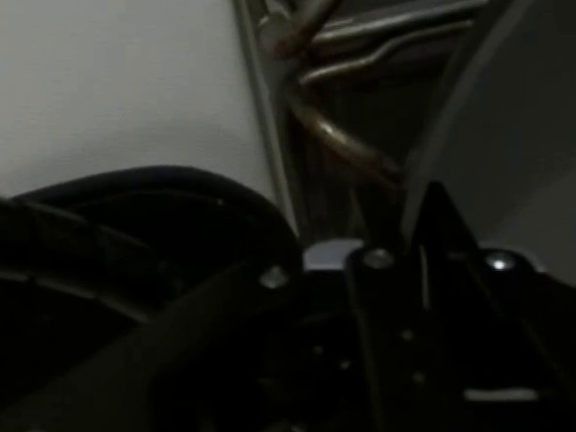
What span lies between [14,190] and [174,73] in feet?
0.198

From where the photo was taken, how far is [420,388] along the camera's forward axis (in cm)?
9.4

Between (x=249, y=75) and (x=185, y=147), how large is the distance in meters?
0.029

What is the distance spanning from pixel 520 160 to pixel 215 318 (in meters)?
0.091

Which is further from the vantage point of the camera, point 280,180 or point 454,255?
point 280,180

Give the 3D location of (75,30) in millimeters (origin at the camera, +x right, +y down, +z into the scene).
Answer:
(-59, -52, 199)

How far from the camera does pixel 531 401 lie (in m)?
0.099

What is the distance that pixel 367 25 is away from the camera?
20.8 centimetres

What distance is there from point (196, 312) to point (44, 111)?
11.7 centimetres

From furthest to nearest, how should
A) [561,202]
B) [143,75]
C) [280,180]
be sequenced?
1. [280,180]
2. [143,75]
3. [561,202]

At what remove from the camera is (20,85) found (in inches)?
8.01

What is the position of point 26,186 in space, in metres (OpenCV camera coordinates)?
(-0.079, -0.009, 0.218)

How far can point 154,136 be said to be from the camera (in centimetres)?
21.7

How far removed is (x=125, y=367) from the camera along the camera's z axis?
0.103 m

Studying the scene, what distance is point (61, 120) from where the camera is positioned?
0.210m

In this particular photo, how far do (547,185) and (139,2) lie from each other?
0.385 ft

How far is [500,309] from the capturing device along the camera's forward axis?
0.392ft

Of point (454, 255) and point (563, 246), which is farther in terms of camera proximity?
point (563, 246)

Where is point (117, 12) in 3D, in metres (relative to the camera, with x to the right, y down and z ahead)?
(-0.047, -0.056, 0.198)

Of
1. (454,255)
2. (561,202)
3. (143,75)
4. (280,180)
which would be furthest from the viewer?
(280,180)

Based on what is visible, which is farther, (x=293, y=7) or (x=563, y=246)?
(x=293, y=7)

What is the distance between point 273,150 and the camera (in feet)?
0.740

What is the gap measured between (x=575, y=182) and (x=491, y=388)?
0.271 ft
